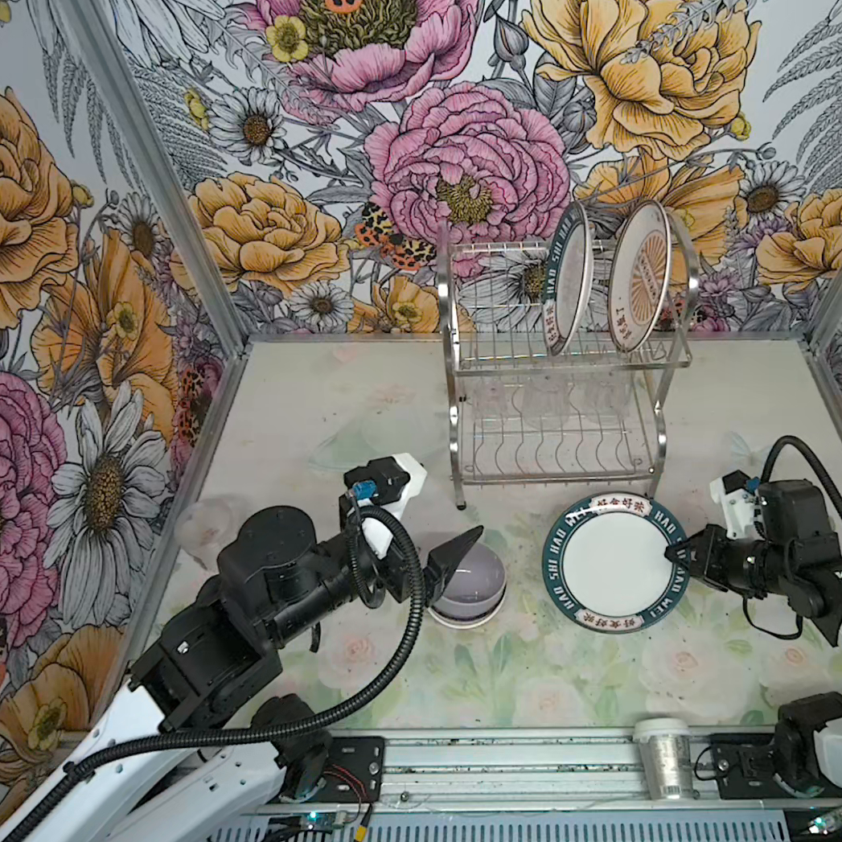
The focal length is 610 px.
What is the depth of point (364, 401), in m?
1.137
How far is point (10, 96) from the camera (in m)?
0.711
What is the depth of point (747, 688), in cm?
81.9
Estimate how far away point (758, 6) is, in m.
0.837
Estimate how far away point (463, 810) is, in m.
0.728
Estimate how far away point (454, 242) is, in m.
1.123
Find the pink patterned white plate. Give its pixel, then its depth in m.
(636, 297), 0.858 m
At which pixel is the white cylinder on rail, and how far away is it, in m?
(666, 758), 0.722 m
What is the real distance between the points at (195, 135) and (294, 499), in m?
0.602
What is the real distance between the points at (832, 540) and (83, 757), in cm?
68.4
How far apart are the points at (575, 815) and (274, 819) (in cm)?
35.6
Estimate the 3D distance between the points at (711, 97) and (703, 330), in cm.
50.2
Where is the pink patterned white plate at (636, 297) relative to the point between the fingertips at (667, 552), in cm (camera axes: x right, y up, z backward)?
-3.5, 34.9, -3.3
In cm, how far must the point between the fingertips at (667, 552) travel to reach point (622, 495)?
10.1
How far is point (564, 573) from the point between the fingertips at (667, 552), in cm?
14.4
